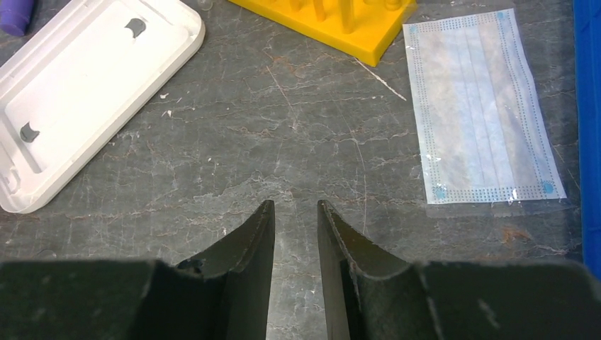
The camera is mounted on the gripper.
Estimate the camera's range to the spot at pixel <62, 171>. 326 millimeters.
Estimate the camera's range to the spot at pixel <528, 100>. 243 millimeters.
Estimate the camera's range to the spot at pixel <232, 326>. 61 millimeters.
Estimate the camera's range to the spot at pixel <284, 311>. 239 millimeters.
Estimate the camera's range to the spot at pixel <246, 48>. 332 millimeters.
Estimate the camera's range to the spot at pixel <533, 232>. 216 millimeters.
